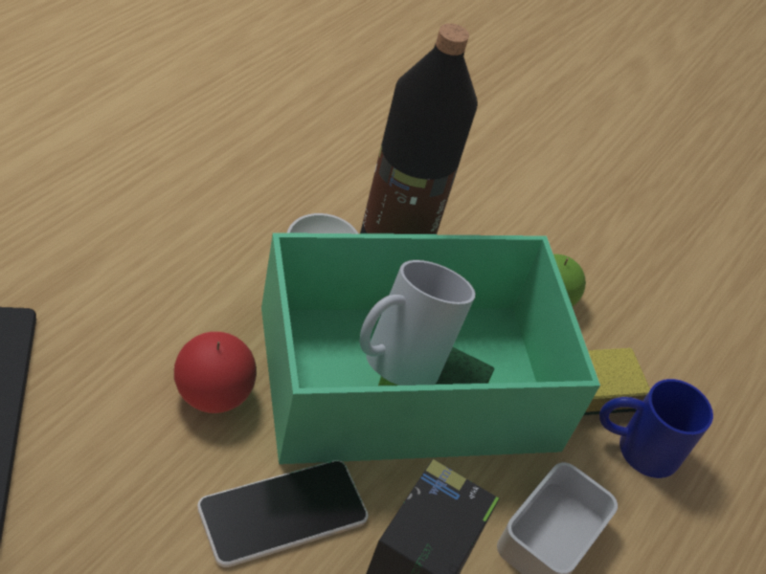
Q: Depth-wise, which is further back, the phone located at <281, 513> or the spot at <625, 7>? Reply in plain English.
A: The spot at <625, 7> is the more distant one.
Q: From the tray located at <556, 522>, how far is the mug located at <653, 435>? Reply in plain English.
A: Just about 133 millimeters.
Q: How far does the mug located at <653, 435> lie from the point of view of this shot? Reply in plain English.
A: About 1048 millimeters from the camera.
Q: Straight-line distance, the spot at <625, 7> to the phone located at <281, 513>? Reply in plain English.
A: Roughly 1116 millimeters.
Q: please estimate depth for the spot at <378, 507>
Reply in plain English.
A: I'd estimate 1005 millimeters.
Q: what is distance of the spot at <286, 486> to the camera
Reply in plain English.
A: Close to 992 millimeters.
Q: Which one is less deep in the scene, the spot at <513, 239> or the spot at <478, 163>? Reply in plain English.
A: The closer one is the spot at <513, 239>.
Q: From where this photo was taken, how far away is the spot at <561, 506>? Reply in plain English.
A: The depth is 1040 millimeters.
